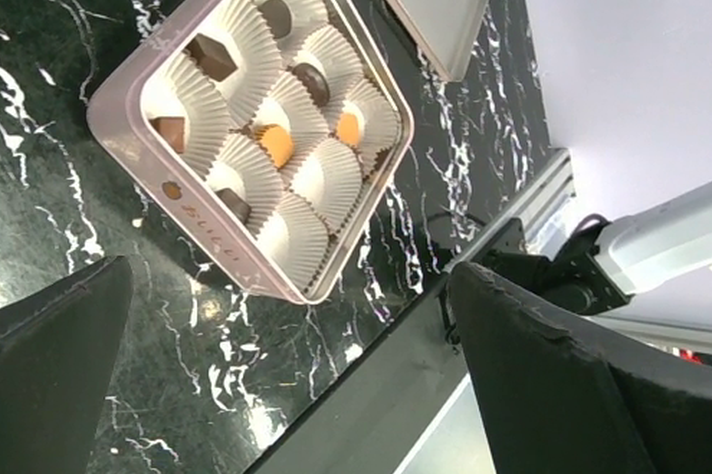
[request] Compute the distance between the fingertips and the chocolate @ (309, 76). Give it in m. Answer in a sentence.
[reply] The straight-line distance between the gripper tips and the chocolate @ (309, 76) is 0.278 meters.
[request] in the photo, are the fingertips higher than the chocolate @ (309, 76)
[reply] No.
